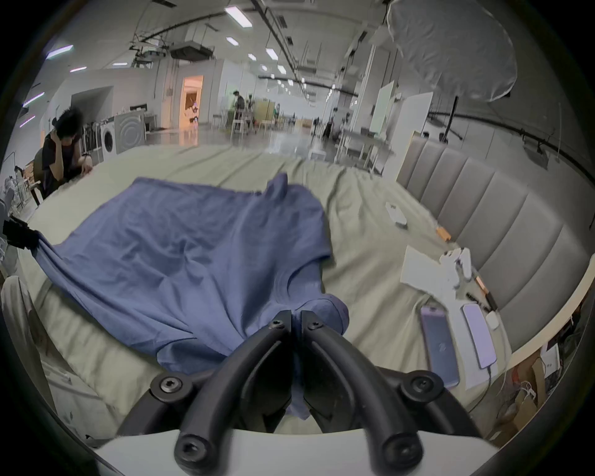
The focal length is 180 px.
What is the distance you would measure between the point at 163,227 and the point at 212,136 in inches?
195.79

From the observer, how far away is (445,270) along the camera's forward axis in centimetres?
35.3

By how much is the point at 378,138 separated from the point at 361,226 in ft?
10.872

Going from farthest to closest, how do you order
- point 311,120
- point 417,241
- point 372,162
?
point 311,120, point 372,162, point 417,241

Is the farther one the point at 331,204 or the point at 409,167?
the point at 409,167

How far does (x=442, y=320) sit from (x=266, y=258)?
0.349m

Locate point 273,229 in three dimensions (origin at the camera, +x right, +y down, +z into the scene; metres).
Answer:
(-0.046, -0.017, 0.332)

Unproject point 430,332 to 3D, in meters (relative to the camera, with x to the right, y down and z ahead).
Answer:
(0.225, 0.159, 0.213)

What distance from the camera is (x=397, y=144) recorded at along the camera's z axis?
2.559 metres

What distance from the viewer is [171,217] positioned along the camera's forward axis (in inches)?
12.44

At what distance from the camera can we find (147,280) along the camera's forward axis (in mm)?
189

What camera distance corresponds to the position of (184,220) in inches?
12.51

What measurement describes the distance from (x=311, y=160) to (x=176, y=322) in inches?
36.77

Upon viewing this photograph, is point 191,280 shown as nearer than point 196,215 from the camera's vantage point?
Yes

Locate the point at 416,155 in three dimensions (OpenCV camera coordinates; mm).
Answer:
(668, -467, 776)

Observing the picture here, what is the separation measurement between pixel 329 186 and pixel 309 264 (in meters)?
0.428

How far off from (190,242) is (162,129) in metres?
7.912

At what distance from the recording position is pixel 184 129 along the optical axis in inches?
184.18

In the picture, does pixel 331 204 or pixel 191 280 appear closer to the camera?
pixel 191 280

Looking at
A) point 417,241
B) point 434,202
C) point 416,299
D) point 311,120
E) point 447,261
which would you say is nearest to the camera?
point 416,299

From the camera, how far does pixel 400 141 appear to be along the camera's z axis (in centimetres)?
243.7

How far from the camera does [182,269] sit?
228mm

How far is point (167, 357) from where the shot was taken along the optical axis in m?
0.124
